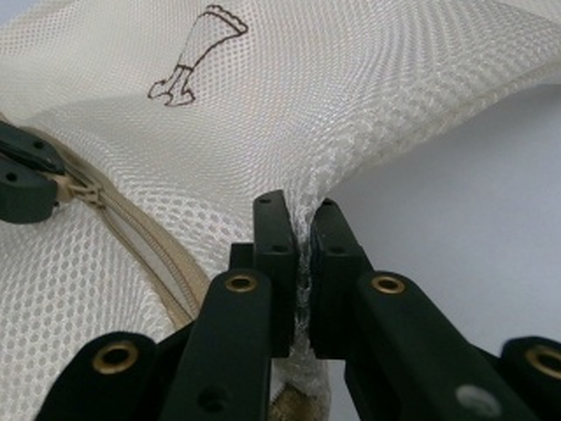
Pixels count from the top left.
Any idea how far point (265,334) is from point (99,325)?
[a] 3 inches
[b] 2 inches
[c] 7 inches
[d] 1 inch

[a]

Any idea how far point (165,186) is from point (118,227), in inches? A rough figure will do.

1 inch

Any idea how far the zipper @ (142,237) is from point (493,85)?
[a] 3 inches
[b] 5 inches

[b]

Any idea how far point (374,86) is from point (63,58)?
[a] 5 inches
[b] 3 inches
[c] 10 inches

[c]

Say the depth of point (99,325).
[a] 11 inches
[b] 2 inches
[c] 5 inches

[c]

Is it more than 3 inches from the camera to the zipper @ (142,237)?
[a] No
[b] Yes

[b]

Which is at less depth: point (493,85) or point (165,186)?
[a] point (493,85)
[b] point (165,186)

[a]

In this picture, how far from the camera is point (118,227)?
[a] 27 inches
[b] 16 inches
[c] 6 inches
[d] 10 inches

[c]

